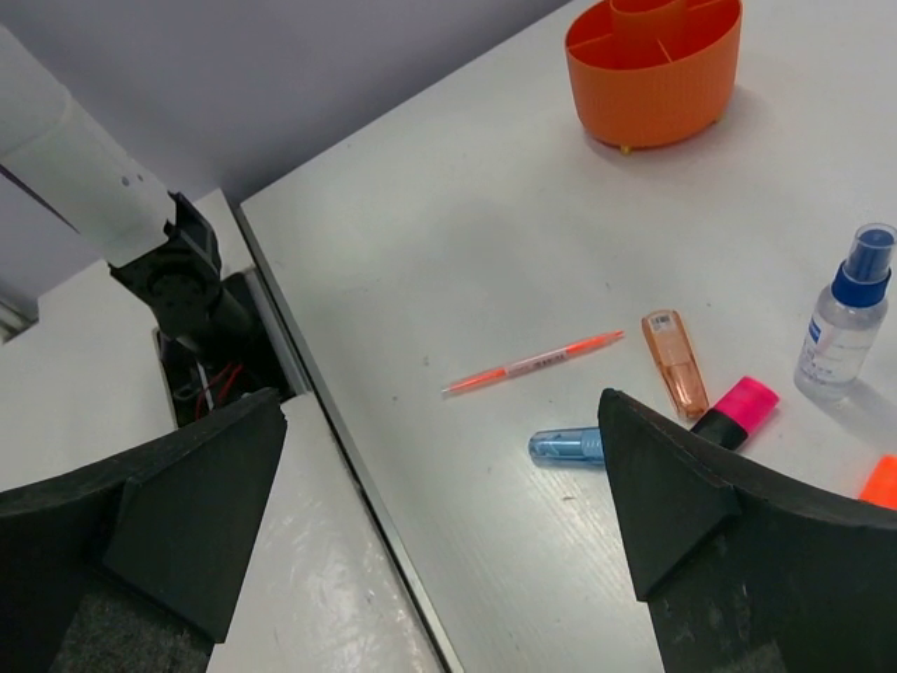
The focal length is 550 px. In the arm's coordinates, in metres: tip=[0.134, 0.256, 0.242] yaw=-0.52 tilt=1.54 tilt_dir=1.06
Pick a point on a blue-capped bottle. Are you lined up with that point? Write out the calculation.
Blue-capped bottle: at (851, 307)
Spot straight below the gripper: (576, 597)
Gap right in the picture: about 0.167 m
Gap up in the picture: about 0.106 m
Picture right, in the arm's axes = (cos(yaw), sin(yaw)) = (cos(-0.52), sin(-0.52)) = (0.868, -0.497)
Picture up, in the arm's axes = (-sin(yaw), cos(yaw)) = (0.497, 0.868)
Move = gap right * picture right + gap up * picture up = 0.167 * (0.868, -0.497) + 0.106 * (0.497, 0.868) = (0.198, 0.009) m
Goal = tip + move = (0.134, 0.256) + (0.198, 0.009) = (0.332, 0.265) m
Distance to move = sqrt(0.198^2 + 0.009^2) = 0.198 m
Lined up (within 0.02 m)? 0.198 >= 0.02, so no
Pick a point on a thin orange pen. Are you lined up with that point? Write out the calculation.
Thin orange pen: at (534, 363)
Spot straight below the gripper: (576, 597)
Gap right in the picture: about -0.011 m
Gap up in the picture: about 0.163 m
Picture right, in the arm's axes = (cos(yaw), sin(yaw)) = (cos(-0.52), sin(-0.52)) = (0.868, -0.497)
Picture up, in the arm's axes = (-sin(yaw), cos(yaw)) = (0.497, 0.868)
Move = gap right * picture right + gap up * picture up = -0.011 * (0.868, -0.497) + 0.163 * (0.497, 0.868) = (0.071, 0.147) m
Goal = tip + move = (0.134, 0.256) + (0.071, 0.147) = (0.205, 0.403) m
Distance to move = sqrt(0.071^2 + 0.147^2) = 0.163 m
Lined up (within 0.02 m)? 0.163 >= 0.02, so no
